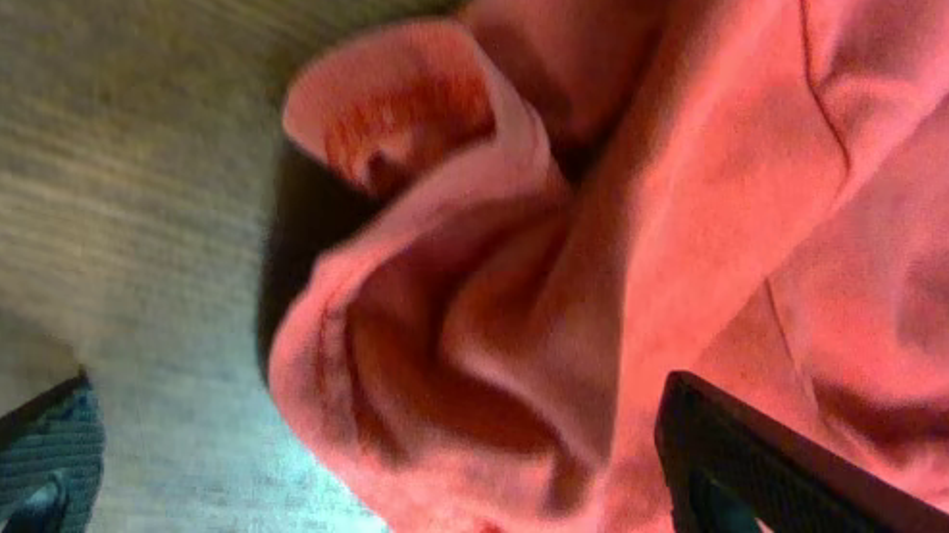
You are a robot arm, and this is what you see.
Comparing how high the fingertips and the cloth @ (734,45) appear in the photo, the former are lower.
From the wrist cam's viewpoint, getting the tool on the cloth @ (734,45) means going up.
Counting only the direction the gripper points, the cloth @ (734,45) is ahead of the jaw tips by 2.3 cm.
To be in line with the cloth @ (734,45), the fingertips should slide 5.3 cm right.
